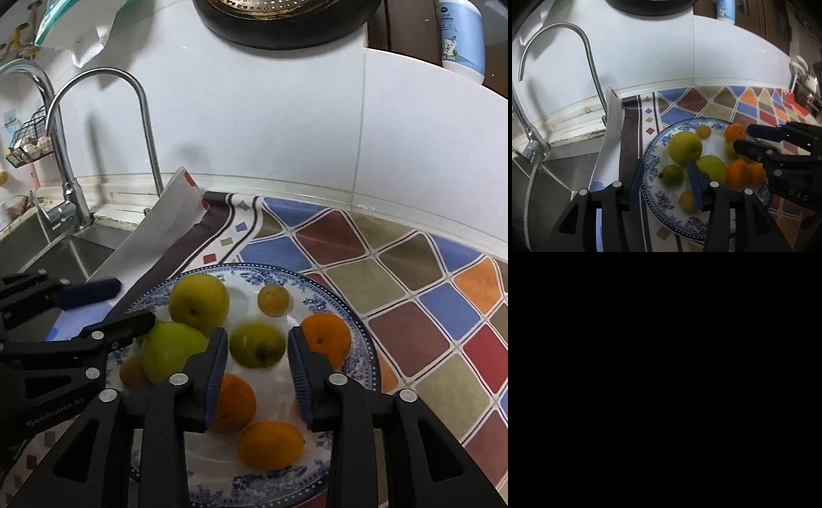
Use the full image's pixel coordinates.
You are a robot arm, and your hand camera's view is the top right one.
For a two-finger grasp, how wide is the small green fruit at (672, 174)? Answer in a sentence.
The small green fruit at (672, 174) measures 29 mm across.

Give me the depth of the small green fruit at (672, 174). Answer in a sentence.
The small green fruit at (672, 174) appears at a camera distance of 144 mm.

